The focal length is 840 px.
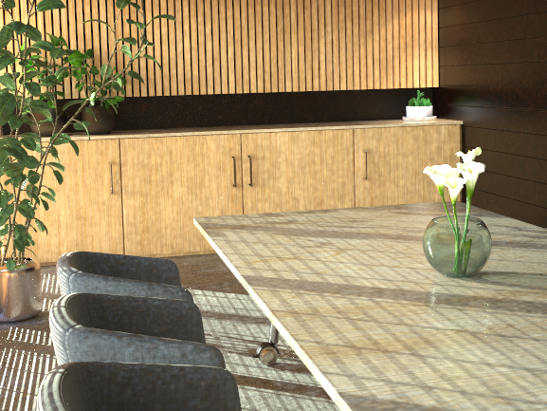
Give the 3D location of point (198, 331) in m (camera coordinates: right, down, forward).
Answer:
(-0.33, 0.55, 3.76)

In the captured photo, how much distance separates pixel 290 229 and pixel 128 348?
1942mm

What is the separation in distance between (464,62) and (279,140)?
7.24ft

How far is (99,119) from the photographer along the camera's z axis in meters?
8.43

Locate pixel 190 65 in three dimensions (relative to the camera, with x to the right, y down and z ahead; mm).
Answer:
(-905, -1521, 9031)

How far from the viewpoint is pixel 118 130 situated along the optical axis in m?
9.16

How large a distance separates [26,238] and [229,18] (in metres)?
3.75

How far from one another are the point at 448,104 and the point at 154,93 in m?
3.34

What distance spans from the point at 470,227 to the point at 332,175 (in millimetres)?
5407

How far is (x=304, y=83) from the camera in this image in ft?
30.6

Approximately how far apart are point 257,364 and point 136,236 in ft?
11.5

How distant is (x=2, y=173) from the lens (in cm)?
584

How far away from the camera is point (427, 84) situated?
9.67 metres

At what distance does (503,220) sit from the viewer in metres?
4.97

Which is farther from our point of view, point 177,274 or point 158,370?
point 177,274

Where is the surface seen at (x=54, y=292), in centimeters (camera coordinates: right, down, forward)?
(-190, 75, 735)

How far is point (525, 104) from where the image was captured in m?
7.83

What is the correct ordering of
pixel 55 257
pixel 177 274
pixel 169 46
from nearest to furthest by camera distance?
pixel 177 274, pixel 55 257, pixel 169 46

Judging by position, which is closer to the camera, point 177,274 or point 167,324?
point 167,324

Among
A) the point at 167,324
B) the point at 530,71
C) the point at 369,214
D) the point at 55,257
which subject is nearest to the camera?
the point at 167,324

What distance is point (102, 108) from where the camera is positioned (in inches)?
333

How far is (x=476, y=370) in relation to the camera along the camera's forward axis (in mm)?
2518

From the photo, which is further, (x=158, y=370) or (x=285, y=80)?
(x=285, y=80)
